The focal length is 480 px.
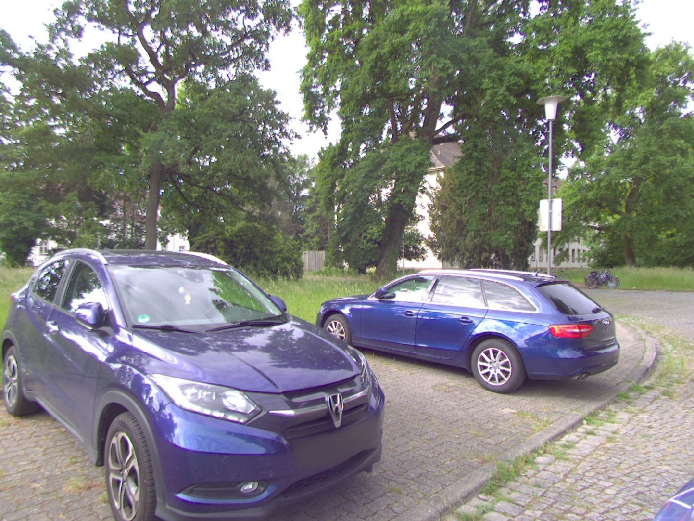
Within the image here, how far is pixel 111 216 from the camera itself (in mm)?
41524

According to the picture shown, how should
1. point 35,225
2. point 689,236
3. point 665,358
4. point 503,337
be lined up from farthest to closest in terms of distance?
point 689,236 > point 35,225 > point 665,358 > point 503,337

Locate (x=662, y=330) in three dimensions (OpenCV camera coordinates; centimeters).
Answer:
(725, 156, 1183)

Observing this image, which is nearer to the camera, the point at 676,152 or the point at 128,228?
the point at 128,228

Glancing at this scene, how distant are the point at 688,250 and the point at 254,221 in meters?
55.0

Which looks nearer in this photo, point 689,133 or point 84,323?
point 84,323

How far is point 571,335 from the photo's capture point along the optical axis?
5.62 m

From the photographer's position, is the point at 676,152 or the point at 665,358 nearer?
the point at 665,358

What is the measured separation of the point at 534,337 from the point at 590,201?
2012 inches

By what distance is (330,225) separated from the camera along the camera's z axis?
87.0 feet

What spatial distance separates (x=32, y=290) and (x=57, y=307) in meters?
0.97

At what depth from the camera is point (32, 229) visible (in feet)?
122

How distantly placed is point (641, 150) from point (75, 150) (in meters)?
47.8

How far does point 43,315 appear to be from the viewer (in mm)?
3806

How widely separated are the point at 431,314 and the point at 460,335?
0.49m

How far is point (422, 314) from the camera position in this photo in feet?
22.3

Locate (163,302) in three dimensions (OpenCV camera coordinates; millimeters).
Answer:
(-2069, 452, 5205)

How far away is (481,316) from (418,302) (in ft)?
3.16

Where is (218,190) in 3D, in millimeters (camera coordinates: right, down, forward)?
(-6857, -3536, 24794)

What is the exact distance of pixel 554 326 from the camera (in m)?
5.63

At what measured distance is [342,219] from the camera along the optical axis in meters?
26.0

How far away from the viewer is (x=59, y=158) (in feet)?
64.1

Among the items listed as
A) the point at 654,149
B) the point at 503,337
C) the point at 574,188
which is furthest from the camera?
the point at 574,188
